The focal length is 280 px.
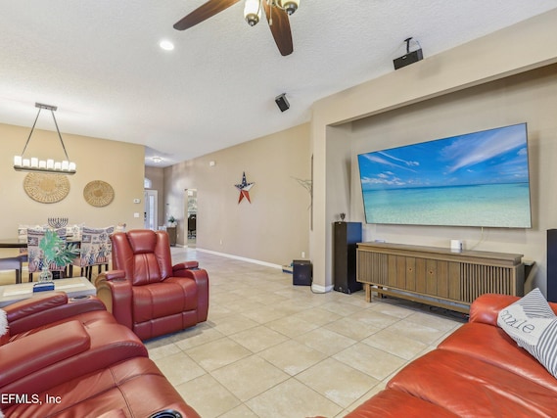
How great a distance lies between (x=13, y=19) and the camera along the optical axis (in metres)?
2.51

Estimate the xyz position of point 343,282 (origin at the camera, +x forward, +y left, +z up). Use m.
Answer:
(4.37, -0.97, -1.12)

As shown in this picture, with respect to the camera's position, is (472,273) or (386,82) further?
(386,82)

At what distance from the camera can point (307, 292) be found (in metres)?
4.44

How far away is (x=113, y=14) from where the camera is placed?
2467 millimetres

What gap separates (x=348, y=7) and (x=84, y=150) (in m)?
6.40

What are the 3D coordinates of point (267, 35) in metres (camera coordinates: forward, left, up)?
(2.82, 0.11, 1.72)

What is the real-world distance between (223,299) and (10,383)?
299 cm

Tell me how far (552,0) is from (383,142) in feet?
7.10

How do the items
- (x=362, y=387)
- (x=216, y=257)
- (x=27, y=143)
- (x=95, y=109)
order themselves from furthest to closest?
1. (x=216, y=257)
2. (x=27, y=143)
3. (x=95, y=109)
4. (x=362, y=387)

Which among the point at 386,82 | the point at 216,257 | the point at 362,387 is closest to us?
the point at 362,387

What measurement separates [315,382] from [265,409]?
1.53 feet

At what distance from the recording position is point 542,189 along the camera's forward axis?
121 inches

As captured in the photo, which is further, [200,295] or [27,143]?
[27,143]

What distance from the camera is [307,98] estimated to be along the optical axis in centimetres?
443

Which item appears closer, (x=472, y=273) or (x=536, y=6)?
(x=536, y=6)

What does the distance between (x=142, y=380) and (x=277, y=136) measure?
5535 mm

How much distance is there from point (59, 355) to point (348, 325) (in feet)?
8.79

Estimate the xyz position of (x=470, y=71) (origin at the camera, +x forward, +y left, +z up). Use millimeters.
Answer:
(3026, -1975, 1416)

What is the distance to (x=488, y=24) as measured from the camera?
9.05ft

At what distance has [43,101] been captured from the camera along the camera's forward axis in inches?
172

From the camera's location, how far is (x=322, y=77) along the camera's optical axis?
3764 mm

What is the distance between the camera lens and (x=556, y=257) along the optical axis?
262 centimetres
